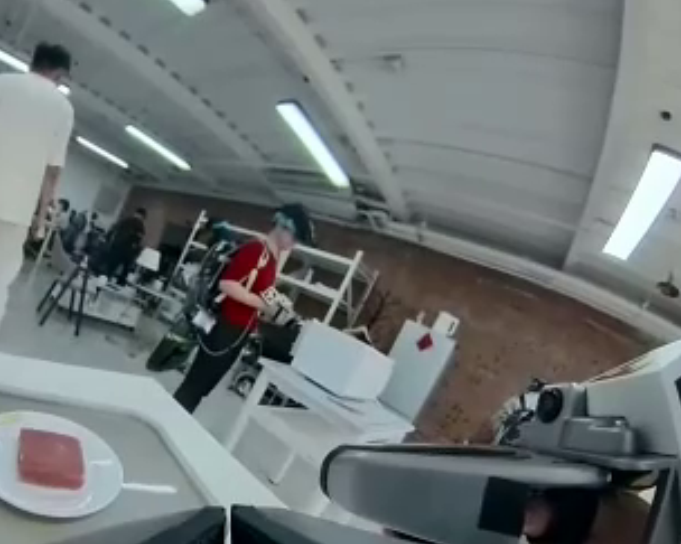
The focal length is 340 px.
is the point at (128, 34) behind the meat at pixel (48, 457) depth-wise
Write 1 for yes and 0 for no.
1
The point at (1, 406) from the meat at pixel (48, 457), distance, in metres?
0.13 m
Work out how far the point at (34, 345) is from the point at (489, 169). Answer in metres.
3.95 m
